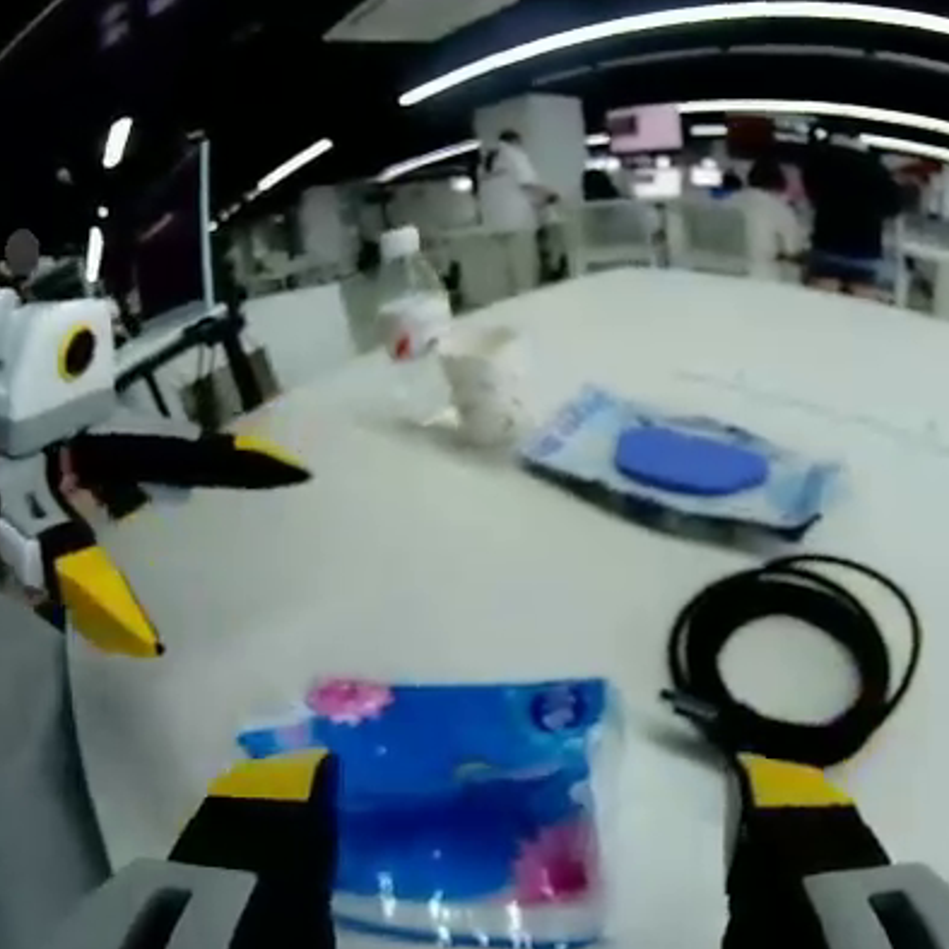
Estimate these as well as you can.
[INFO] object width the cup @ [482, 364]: 5.7 cm
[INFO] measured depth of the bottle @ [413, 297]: 37.9 cm
